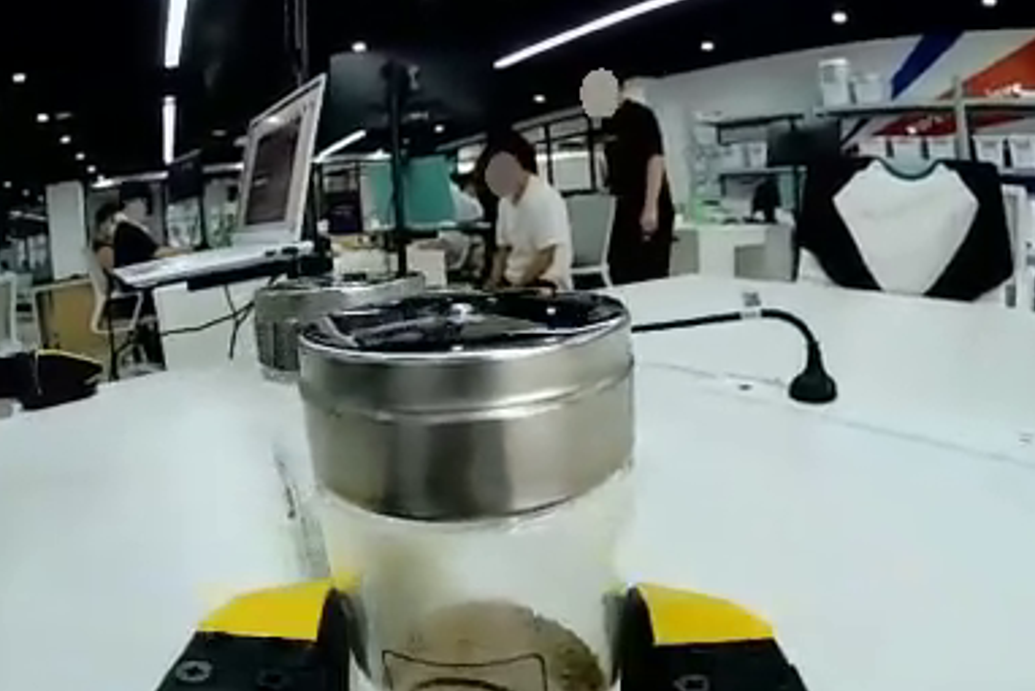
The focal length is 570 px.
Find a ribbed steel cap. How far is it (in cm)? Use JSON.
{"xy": [451, 402], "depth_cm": 7.1}
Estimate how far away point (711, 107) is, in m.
5.37
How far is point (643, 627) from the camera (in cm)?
8.7
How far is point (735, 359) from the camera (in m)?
0.48
